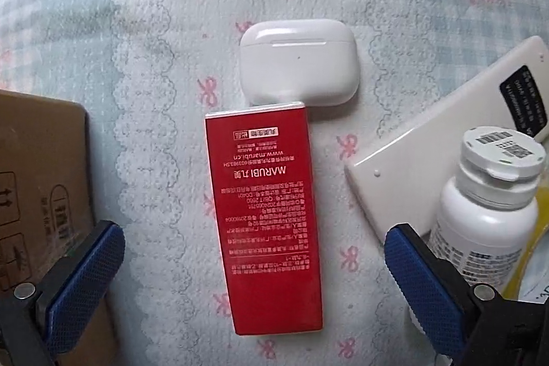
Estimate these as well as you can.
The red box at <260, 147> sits 12.3 centimetres from the camera.
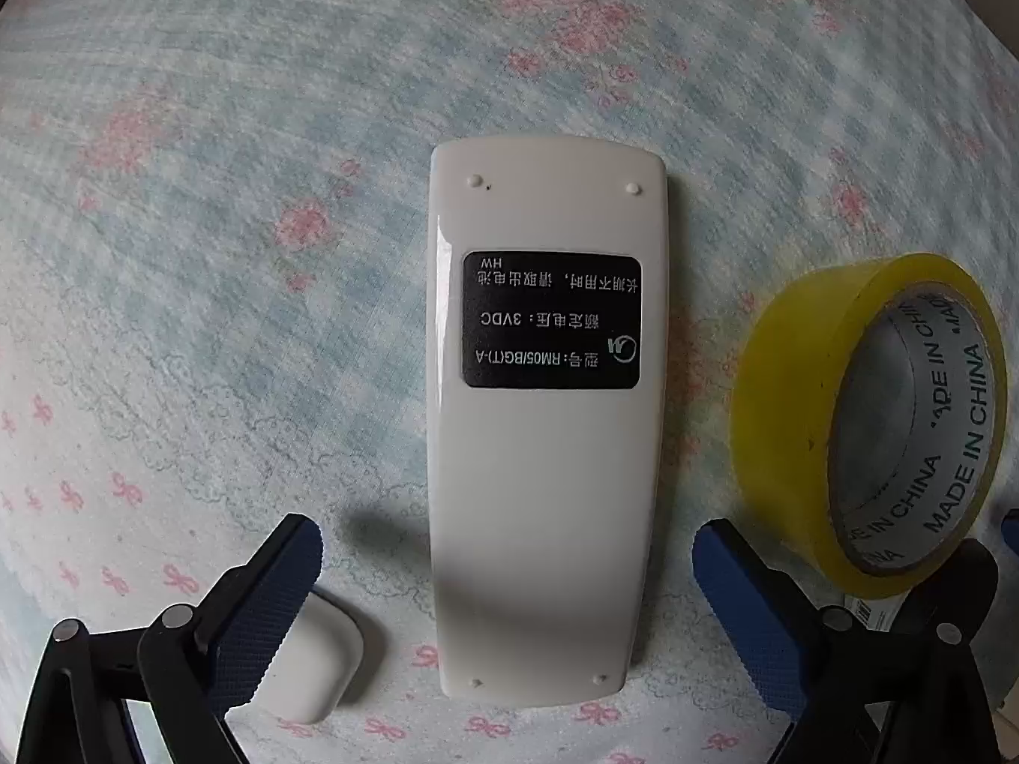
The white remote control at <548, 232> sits 9.5 centimetres from the camera.
